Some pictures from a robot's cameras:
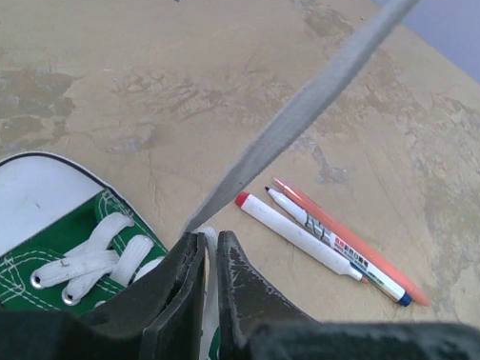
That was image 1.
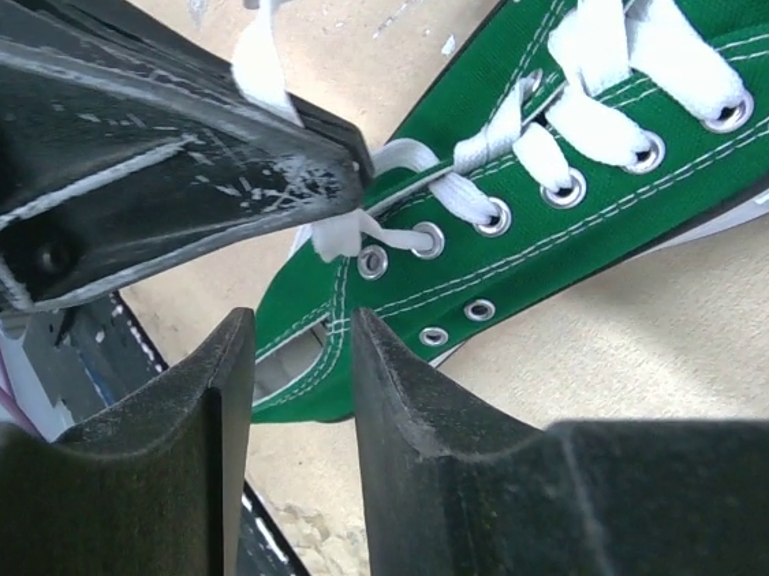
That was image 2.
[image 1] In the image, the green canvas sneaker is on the left.
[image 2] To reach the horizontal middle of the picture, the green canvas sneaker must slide left.
